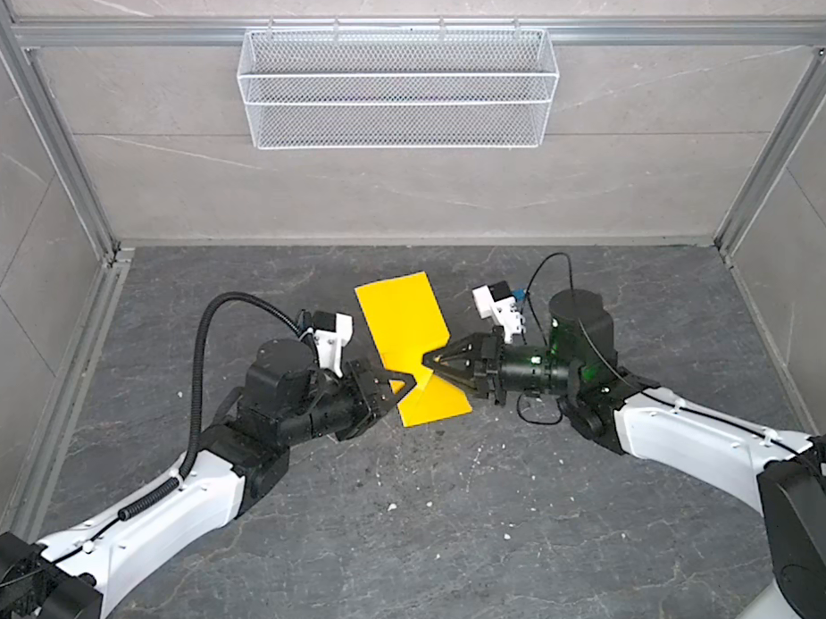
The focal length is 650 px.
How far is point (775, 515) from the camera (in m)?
0.48
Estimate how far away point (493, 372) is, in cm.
73.3
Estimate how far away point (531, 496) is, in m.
0.92
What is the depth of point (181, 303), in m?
1.15
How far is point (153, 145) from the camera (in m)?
1.11
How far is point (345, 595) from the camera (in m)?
0.83
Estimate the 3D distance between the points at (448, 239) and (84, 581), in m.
0.94
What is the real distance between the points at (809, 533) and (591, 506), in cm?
47.0
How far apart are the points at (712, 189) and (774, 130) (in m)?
0.14
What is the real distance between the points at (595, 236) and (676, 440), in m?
0.75
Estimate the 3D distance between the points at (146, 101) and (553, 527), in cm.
89.3
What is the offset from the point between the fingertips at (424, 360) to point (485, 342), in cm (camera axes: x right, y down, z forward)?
6.6, -2.7, -6.7
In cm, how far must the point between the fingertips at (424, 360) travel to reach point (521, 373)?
12.5
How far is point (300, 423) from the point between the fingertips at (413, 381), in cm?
16.9
